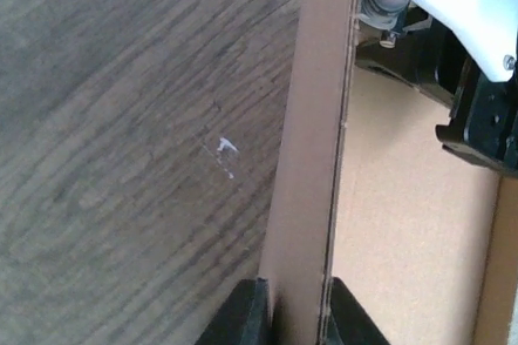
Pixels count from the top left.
<question>how much distance between gripper fingers and the box located at column 420, row 230
A rough figure will do.</question>
<answer>18 centimetres</answer>
